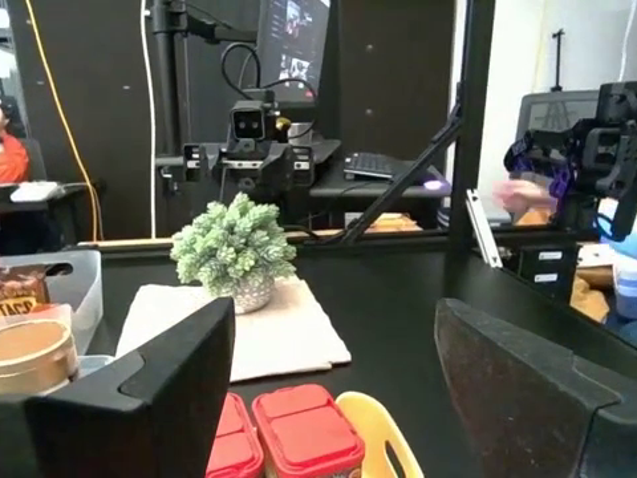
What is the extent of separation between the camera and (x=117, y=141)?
2.382m

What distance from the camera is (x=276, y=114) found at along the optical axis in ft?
1.985

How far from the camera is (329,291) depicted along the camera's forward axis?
0.622m

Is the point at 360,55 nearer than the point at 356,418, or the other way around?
the point at 356,418

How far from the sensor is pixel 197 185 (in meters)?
0.593

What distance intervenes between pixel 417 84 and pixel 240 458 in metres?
3.160

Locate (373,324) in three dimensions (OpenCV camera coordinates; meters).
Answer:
(0.065, 0.103, 0.523)

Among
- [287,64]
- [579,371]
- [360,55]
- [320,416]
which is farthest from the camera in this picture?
[360,55]

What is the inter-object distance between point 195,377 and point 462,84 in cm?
76.1

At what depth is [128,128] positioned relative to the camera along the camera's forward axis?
236.7cm

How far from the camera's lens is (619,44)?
111.41 inches

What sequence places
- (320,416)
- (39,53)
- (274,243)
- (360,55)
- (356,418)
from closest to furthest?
1. (320,416)
2. (356,418)
3. (274,243)
4. (39,53)
5. (360,55)

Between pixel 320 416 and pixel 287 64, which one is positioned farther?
pixel 287 64

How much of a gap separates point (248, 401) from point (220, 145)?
355 mm

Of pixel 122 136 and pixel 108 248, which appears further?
pixel 122 136

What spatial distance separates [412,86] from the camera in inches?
120.07

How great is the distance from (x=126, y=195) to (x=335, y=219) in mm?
1837

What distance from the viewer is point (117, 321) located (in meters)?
0.522

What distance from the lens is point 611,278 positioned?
127.2 cm

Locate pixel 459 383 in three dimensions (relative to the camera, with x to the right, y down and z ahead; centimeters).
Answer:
(3.0, 3.1, 9.3)

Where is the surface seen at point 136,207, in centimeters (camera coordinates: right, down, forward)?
(-110.0, -18.8, 250.4)

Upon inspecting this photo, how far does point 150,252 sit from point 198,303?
0.267m

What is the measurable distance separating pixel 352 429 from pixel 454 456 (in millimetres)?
139
